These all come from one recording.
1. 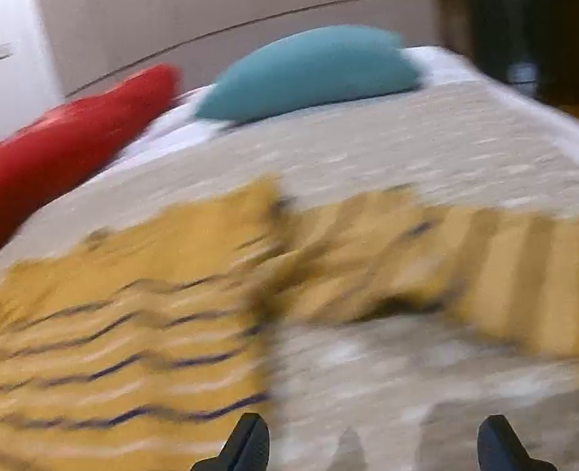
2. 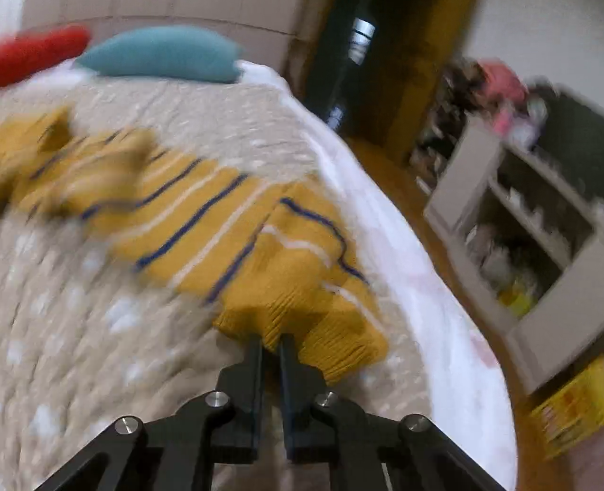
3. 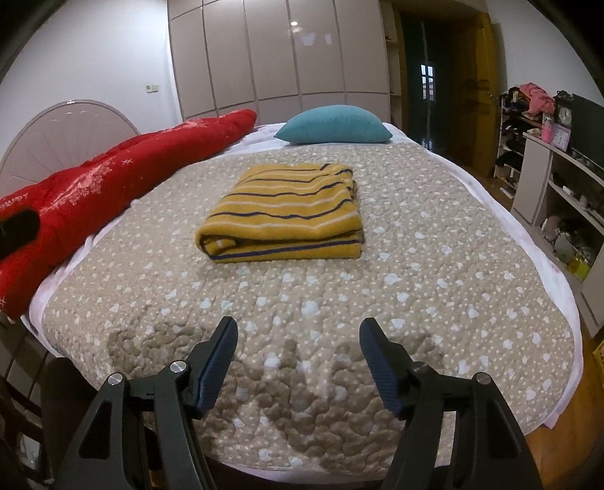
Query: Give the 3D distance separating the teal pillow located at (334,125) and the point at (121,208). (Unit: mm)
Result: ~759 mm
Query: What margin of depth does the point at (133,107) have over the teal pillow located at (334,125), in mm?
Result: ~506 mm
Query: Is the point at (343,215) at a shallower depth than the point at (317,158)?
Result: yes
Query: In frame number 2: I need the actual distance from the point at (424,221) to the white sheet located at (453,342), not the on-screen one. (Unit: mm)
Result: ~1626 mm
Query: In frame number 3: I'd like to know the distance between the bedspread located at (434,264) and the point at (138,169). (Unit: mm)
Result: ~771 mm
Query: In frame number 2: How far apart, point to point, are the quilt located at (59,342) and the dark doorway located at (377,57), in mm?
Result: ~3297 mm
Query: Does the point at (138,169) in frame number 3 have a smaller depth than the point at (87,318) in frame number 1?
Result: no
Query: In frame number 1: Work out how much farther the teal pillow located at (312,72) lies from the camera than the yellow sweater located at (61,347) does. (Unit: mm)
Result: ~397 mm
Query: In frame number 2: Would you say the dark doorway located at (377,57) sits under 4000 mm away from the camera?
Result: yes
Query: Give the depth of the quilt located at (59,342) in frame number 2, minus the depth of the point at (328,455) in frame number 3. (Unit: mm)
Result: -37 mm
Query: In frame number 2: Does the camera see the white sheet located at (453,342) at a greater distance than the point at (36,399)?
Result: yes
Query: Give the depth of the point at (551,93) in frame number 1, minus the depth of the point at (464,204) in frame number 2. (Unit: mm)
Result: 937 mm
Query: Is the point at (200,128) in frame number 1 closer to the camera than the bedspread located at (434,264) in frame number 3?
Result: no
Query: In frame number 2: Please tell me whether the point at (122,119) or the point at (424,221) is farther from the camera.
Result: the point at (424,221)
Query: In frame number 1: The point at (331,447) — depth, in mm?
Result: ~171 mm
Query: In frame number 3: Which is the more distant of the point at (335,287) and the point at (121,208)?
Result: the point at (121,208)
